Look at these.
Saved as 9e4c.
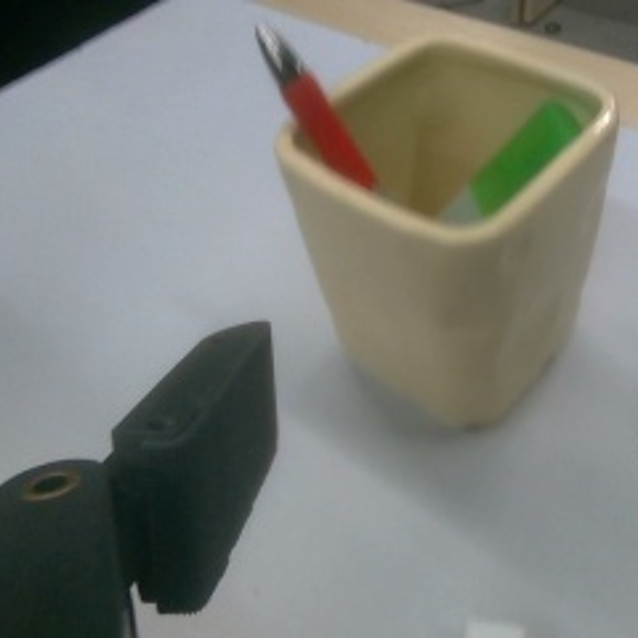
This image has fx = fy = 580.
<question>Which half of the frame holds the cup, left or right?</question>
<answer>right</answer>
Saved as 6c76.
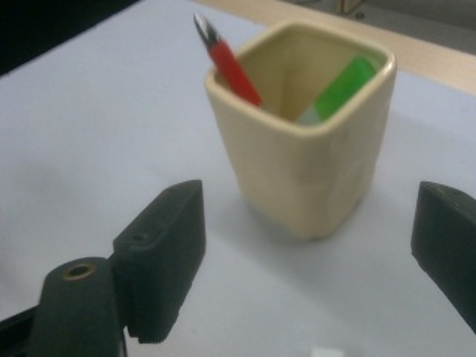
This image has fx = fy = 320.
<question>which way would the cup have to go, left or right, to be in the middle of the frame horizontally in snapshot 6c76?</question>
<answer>left</answer>
